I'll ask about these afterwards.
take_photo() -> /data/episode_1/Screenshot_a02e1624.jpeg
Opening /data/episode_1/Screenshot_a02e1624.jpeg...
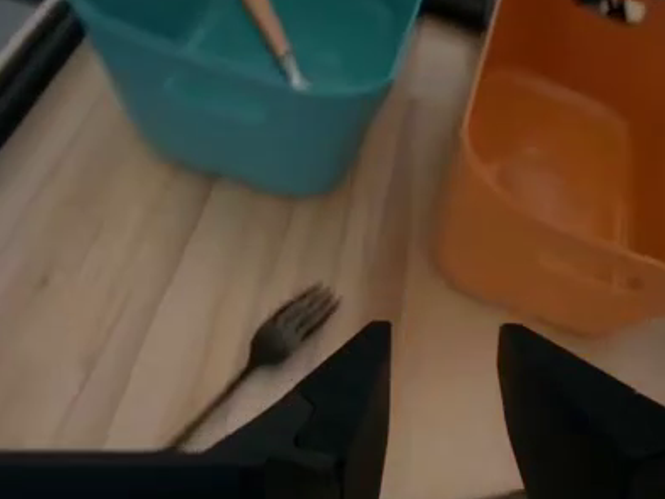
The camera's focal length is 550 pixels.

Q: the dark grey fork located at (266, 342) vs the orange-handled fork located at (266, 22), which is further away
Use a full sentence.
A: Between the dark grey fork located at (266, 342) and the orange-handled fork located at (266, 22), the greater distance from the camera belongs to the orange-handled fork.
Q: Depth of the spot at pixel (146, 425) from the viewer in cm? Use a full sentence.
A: Relative to the camera, the spot at pixel (146, 425) sits at a depth of 30.2 cm.
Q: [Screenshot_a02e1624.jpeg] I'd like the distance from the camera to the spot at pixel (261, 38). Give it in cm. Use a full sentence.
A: The spot at pixel (261, 38) lies at roughly 46.1 cm from the camera.
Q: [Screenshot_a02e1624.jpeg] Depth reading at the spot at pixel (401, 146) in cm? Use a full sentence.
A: The scene depth at the spot at pixel (401, 146) is 42.8 cm.
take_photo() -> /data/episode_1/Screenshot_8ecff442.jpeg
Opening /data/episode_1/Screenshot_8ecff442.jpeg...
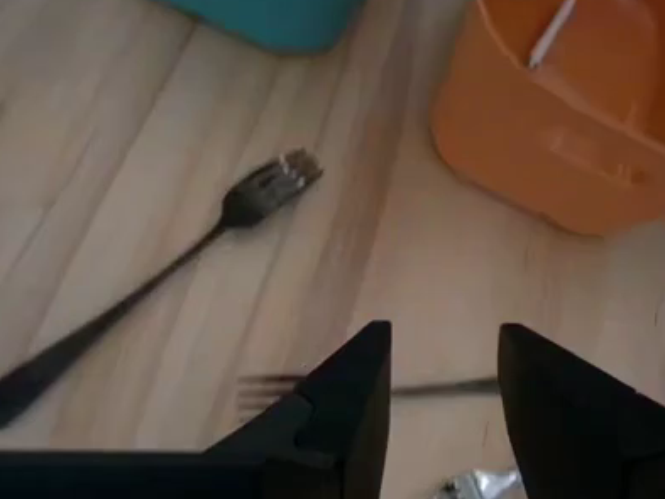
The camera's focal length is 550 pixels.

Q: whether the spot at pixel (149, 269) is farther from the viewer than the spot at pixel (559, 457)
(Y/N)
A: Y.
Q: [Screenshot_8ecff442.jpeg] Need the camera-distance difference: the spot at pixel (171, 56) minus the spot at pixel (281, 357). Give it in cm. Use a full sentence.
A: The depth of the spot at pixel (171, 56) exceeds that of the spot at pixel (281, 357) by 4.9 cm.
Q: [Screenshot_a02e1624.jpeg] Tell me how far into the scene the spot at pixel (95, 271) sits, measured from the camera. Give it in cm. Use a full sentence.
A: From the look of it, the spot at pixel (95, 271) is 34.3 cm from the camera.
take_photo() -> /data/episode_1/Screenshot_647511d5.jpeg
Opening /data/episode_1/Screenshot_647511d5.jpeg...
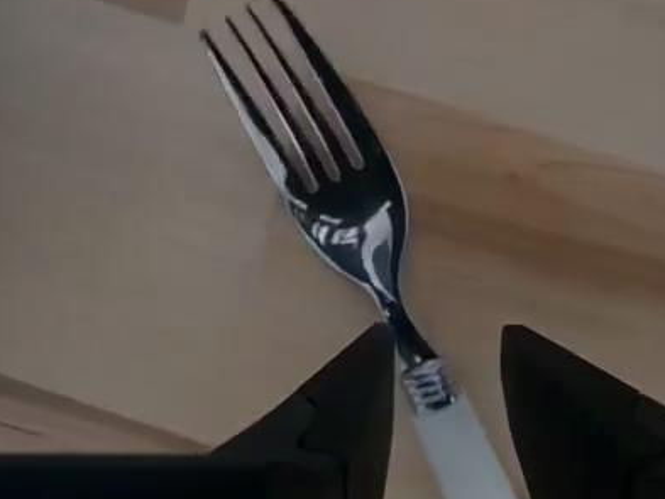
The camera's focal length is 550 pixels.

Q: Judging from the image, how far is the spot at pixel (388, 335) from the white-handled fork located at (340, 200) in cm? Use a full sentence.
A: The Euclidean distance from the spot at pixel (388, 335) to the white-handled fork located at (340, 200) measures 3.0 cm.
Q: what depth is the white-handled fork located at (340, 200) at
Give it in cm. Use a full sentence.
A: The distance from the camera to the white-handled fork located at (340, 200) is 11.2 cm.
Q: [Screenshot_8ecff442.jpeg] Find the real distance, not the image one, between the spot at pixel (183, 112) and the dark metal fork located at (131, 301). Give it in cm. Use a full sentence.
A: The distance from the spot at pixel (183, 112) to the dark metal fork located at (131, 301) is 11.4 cm.
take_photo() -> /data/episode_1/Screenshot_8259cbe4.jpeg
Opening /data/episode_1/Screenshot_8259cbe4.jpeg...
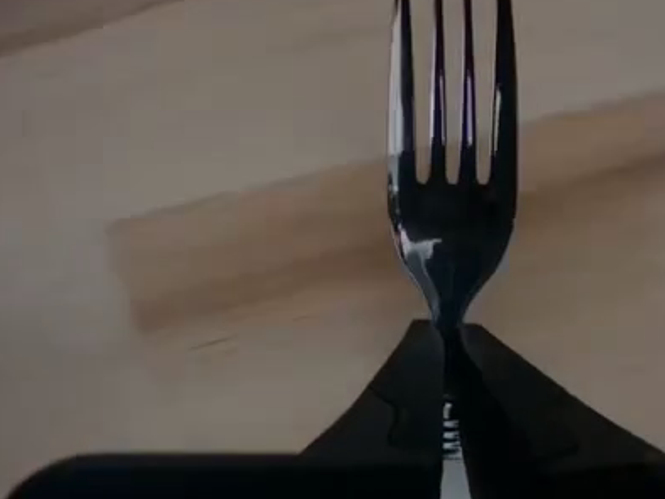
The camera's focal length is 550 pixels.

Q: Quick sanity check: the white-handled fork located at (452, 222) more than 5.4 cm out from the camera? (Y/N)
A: Y.
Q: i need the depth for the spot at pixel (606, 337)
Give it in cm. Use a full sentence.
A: From the look of it, the spot at pixel (606, 337) is 12.2 cm from the camera.
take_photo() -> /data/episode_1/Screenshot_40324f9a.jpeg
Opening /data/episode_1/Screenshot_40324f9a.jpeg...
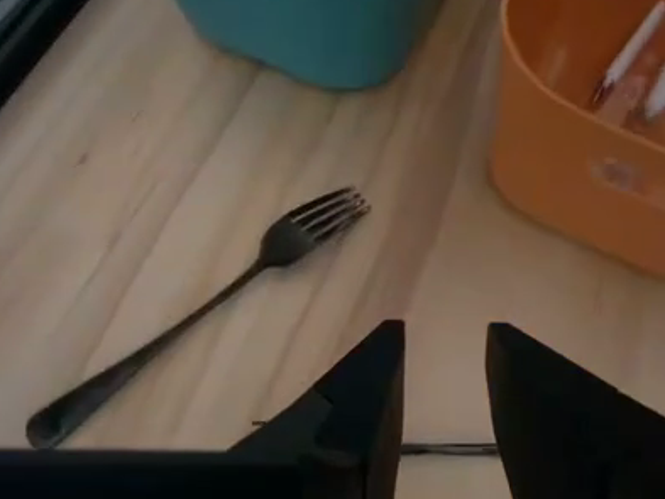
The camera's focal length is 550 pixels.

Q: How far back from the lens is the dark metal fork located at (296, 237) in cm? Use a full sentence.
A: Along the camera's viewing axis, the dark metal fork located at (296, 237) is 30.1 cm out.
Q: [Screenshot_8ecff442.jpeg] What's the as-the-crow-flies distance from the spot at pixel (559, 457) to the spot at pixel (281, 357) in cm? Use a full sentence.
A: The distance from the spot at pixel (559, 457) to the spot at pixel (281, 357) is 22.7 cm.
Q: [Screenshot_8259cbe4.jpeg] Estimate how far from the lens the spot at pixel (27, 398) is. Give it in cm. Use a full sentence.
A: From the lens, the spot at pixel (27, 398) is about 14.3 cm away.
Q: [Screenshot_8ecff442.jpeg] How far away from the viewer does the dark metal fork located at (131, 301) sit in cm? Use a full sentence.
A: Looking through the camera, the dark metal fork located at (131, 301) is about 28.7 cm away.
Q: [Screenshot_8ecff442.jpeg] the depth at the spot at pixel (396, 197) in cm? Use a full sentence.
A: The camera's distance to the spot at pixel (396, 197) comes out to 33.6 cm.
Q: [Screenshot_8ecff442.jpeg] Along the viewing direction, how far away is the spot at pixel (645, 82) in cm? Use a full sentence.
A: The range from the camera to the spot at pixel (645, 82) is 40.5 cm.
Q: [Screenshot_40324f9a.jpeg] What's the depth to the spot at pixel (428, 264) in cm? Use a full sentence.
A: The estimated depth of the spot at pixel (428, 264) from the camera is 30.4 cm.
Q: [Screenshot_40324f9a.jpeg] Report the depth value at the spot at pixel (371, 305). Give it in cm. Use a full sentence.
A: The scene depth at the spot at pixel (371, 305) is 29.7 cm.
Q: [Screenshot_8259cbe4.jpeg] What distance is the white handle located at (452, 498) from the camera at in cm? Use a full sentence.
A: The photo places the white handle located at (452, 498) at a depth of 13.1 cm.
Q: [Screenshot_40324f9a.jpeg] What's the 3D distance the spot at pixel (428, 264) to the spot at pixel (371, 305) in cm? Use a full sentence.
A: The distance from the spot at pixel (428, 264) to the spot at pixel (371, 305) is 4.0 cm.
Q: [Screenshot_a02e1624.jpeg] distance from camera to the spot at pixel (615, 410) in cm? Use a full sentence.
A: From the look of it, the spot at pixel (615, 410) is 6.5 cm from the camera.
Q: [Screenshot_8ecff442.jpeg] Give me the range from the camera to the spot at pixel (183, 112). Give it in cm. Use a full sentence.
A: The spot at pixel (183, 112) sits 32.9 cm from the camera.
